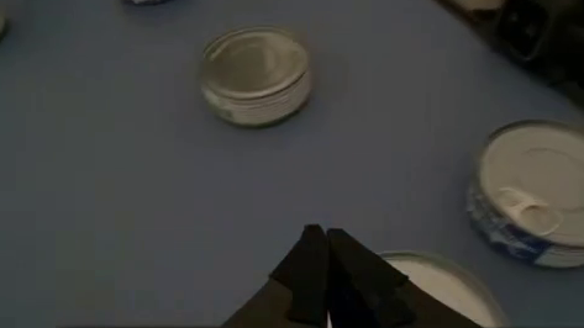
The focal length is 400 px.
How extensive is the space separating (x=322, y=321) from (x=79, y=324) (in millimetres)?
219

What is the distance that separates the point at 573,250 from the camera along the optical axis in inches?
7.84

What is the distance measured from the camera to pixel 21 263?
9.95 inches

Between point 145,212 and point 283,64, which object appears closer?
point 145,212

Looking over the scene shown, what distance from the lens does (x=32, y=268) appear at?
250 mm

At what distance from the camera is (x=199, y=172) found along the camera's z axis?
28.5 cm

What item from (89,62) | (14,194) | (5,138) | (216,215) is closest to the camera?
(216,215)

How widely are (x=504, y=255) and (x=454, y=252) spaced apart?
0.090 feet

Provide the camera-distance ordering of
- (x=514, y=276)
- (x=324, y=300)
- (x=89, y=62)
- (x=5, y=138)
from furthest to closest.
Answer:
(x=89, y=62)
(x=5, y=138)
(x=514, y=276)
(x=324, y=300)

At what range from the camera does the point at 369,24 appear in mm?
372

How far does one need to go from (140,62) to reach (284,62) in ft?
0.50

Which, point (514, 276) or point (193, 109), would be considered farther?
point (193, 109)

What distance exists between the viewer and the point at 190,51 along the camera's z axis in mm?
370

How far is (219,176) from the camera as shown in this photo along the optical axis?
0.28 metres

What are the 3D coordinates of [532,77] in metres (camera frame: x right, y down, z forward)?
(0.190, -0.069, 0.314)

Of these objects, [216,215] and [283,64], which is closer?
[216,215]

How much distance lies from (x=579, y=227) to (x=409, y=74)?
17.2cm

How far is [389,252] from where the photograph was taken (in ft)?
0.75

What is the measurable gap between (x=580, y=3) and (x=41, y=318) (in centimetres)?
41.1

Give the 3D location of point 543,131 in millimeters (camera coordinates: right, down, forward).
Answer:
(152, -20, 240)

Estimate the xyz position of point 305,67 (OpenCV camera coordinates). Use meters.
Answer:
(0.010, -0.070, 0.293)

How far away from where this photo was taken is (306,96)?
31.0cm

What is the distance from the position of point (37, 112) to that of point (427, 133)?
318 mm
